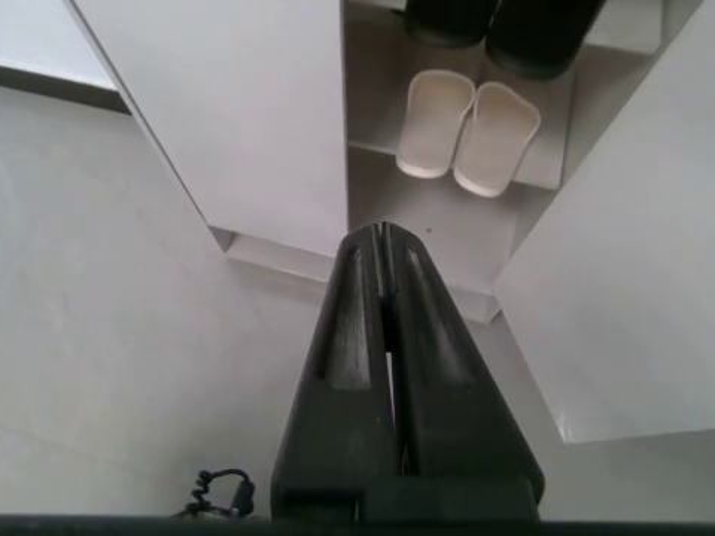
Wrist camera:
Looking through the camera, the spot at pixel [91, 258] is about 1139 millimetres away.
The spot at pixel [252, 334] appears at a camera distance of 1053 millimetres.
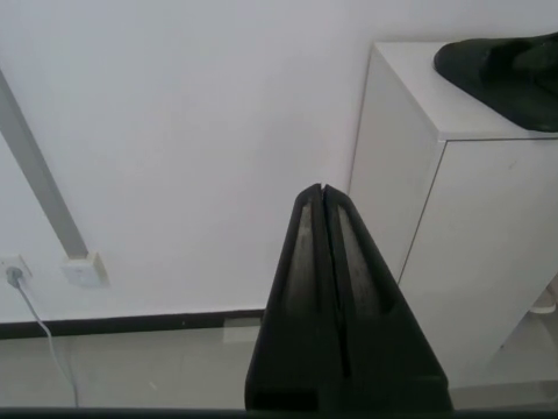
Looking through the camera, the white cabinet at [479, 233] is about 516 millimetres away.
The spot at pixel [49, 104] appears at a camera distance of 693 millimetres.
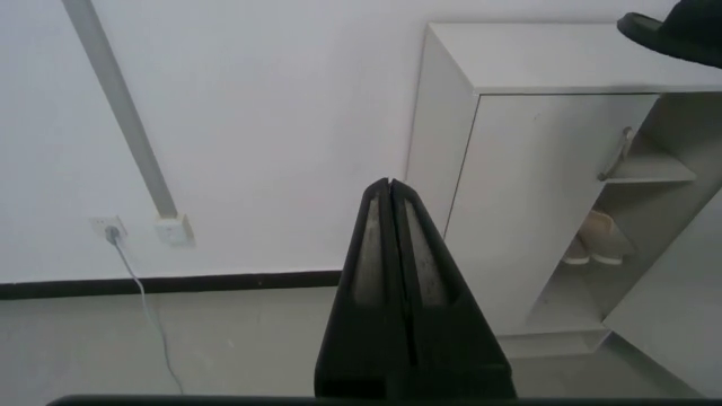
Looking through the camera, the open cabinet at [530, 68] is about 551 millimetres away.
The spot at pixel [308, 240] appears at a camera distance of 1151 millimetres.
